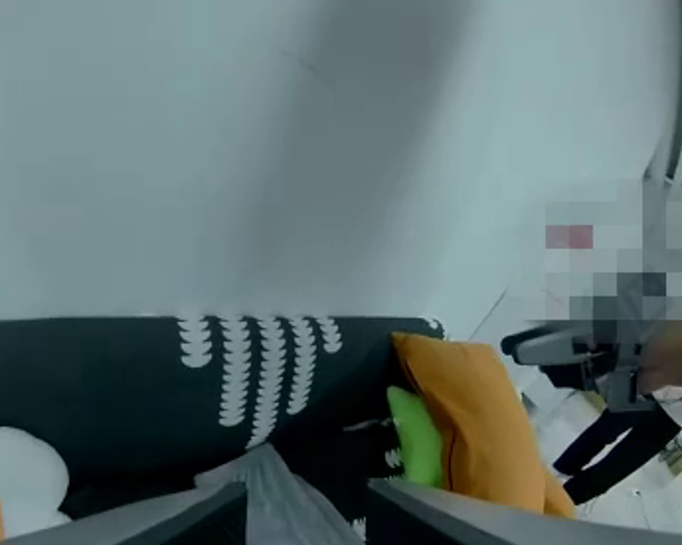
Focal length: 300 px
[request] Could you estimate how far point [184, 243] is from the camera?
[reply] 37.1 cm
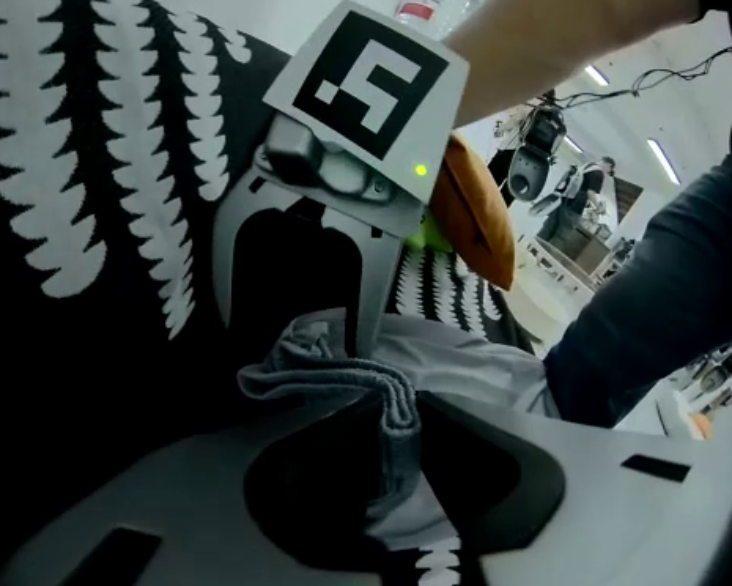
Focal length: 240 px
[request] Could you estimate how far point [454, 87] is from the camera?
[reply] 7.7 cm
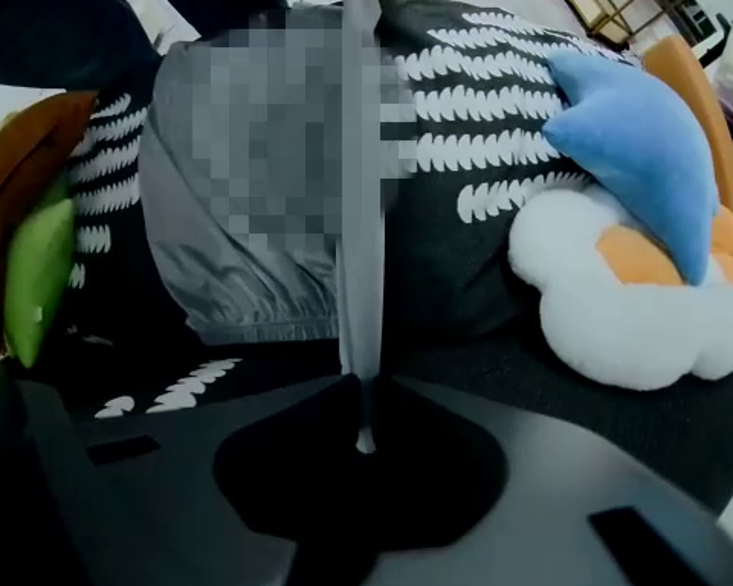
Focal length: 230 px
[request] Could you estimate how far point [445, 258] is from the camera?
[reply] 25.3 cm
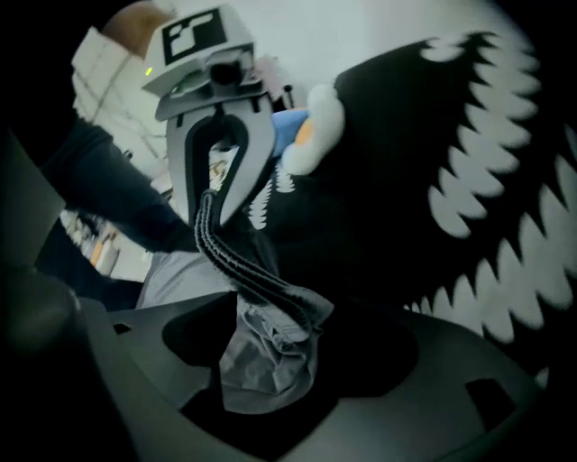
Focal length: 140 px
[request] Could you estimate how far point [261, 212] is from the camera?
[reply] 30.9 cm
